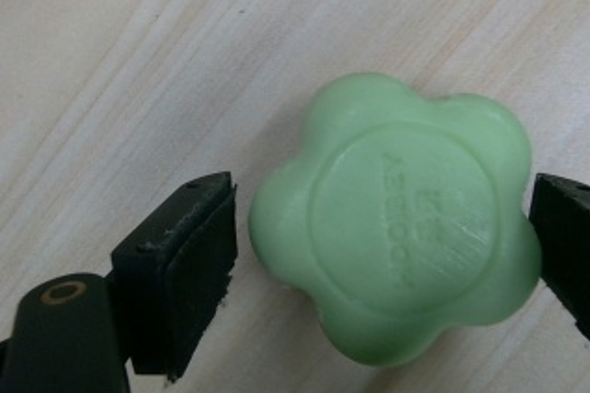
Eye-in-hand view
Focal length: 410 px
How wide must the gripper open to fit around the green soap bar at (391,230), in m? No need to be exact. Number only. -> 0.06
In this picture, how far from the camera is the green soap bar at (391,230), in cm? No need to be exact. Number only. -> 8
